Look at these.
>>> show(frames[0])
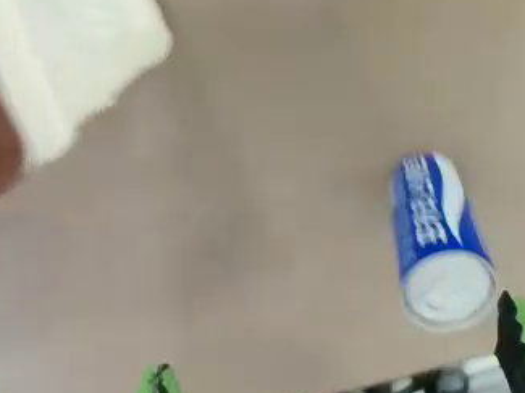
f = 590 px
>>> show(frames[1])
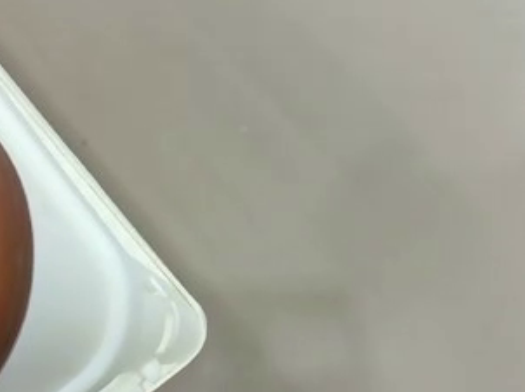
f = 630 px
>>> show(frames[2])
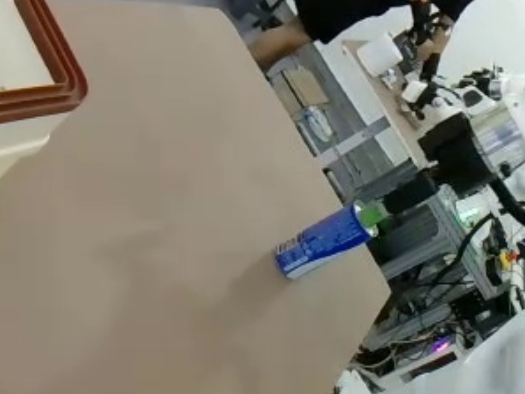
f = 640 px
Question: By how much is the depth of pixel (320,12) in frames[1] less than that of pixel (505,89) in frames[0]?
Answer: 3.4 inches

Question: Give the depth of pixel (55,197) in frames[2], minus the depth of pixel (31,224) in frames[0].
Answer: 3.6 inches

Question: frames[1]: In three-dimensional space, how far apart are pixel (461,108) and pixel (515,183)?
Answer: 1.5 inches

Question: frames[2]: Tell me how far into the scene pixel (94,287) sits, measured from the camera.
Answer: 21.8 inches

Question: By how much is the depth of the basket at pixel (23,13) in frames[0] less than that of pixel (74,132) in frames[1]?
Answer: 1.8 inches

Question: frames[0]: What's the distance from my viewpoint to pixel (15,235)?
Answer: 19.1 inches

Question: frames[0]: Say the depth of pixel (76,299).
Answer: 20.0 inches

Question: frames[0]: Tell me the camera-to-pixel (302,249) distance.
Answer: 17.5 inches

